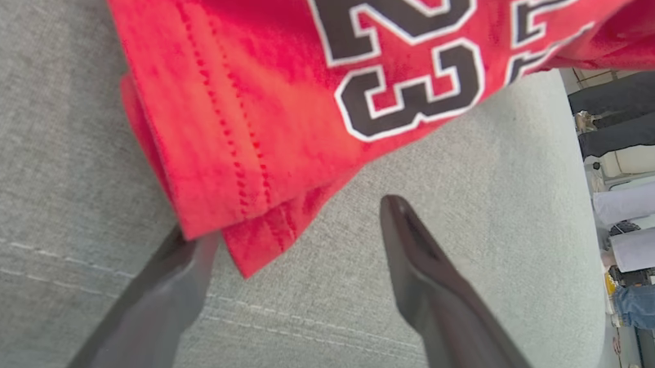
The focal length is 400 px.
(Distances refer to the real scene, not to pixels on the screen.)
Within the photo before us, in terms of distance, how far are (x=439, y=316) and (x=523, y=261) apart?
0.229 metres

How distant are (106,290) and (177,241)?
1.48 inches

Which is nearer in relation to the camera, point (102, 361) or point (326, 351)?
point (102, 361)

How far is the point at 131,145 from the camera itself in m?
0.095

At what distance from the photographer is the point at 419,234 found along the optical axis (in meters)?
0.088

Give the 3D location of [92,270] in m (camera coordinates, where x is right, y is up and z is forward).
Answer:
(-0.061, -0.023, 0.097)

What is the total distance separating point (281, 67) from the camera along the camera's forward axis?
0.076 meters

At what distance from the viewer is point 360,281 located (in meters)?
0.161

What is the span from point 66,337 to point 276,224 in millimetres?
72

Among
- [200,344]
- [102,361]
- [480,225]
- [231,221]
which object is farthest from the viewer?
[480,225]

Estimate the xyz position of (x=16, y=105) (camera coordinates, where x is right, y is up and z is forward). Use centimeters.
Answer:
(-6.7, 1.7, 7.8)

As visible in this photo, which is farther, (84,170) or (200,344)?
(200,344)

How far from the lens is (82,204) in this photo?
9.1 centimetres

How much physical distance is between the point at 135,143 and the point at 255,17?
0.046 metres

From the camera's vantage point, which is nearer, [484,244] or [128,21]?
[128,21]

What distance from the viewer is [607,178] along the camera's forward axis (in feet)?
7.972

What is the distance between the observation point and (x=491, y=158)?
0.780 feet

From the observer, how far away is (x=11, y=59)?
0.250 ft

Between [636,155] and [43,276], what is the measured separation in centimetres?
290.7

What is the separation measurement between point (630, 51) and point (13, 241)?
0.770 ft

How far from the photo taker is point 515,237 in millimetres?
264

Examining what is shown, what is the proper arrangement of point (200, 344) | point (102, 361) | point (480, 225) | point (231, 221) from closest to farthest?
point (102, 361) → point (231, 221) → point (200, 344) → point (480, 225)

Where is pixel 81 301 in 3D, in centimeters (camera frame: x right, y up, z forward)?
(-6.7, -3.2, 10.1)
